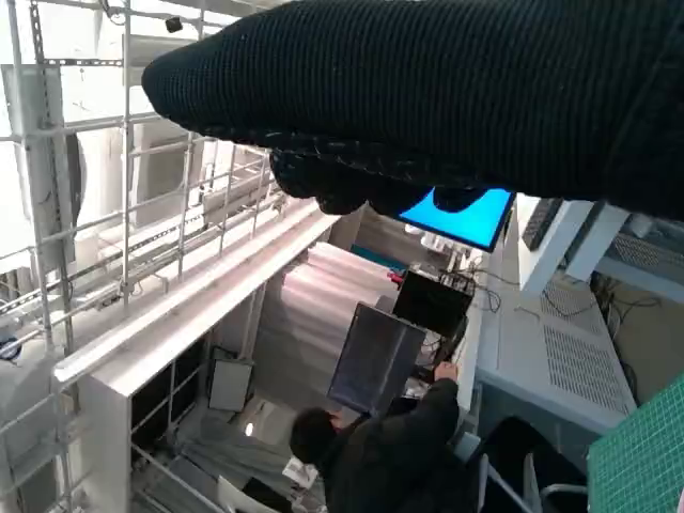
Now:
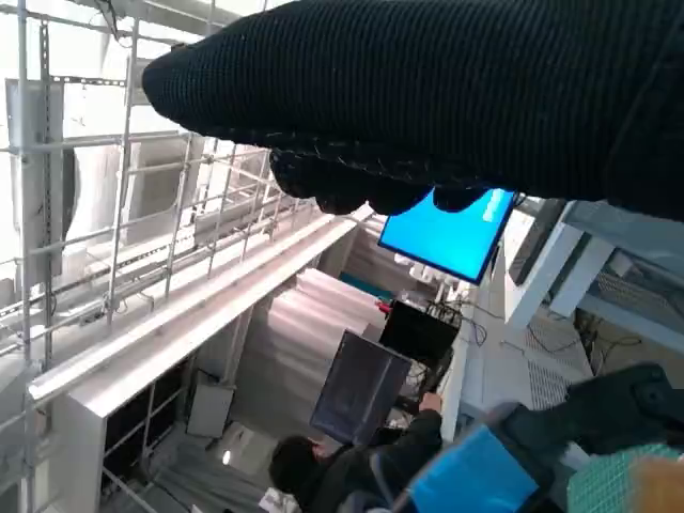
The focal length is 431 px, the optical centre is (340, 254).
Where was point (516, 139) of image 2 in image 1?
on the gripper
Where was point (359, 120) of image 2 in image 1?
on the gripper
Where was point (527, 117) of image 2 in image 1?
on the gripper
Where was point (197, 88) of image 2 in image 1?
on the gripper
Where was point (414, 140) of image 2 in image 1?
on the gripper
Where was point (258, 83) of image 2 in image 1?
on the gripper
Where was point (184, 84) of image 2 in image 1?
on the gripper
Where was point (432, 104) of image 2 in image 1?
on the gripper
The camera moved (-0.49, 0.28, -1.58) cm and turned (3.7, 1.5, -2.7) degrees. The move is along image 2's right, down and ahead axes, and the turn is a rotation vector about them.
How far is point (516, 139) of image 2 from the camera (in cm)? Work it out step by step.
Match in image 1: it moves with the camera, so can't triangulate
Estimated depth ≈ 5.7 cm
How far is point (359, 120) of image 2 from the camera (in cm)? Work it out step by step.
Match in image 1: it moves with the camera, so can't triangulate
Estimated depth ≈ 6.5 cm
